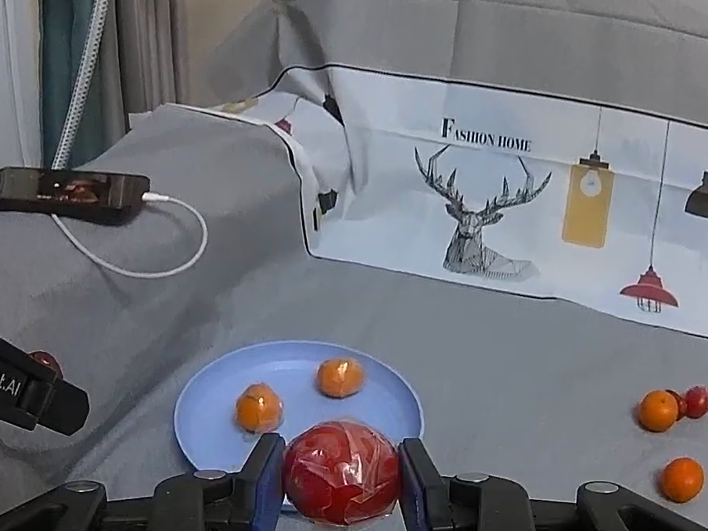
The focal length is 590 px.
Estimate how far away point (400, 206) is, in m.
0.82
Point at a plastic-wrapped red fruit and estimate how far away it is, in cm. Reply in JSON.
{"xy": [341, 471], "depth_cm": 12.6}
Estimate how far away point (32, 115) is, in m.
1.04
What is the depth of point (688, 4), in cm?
63.3
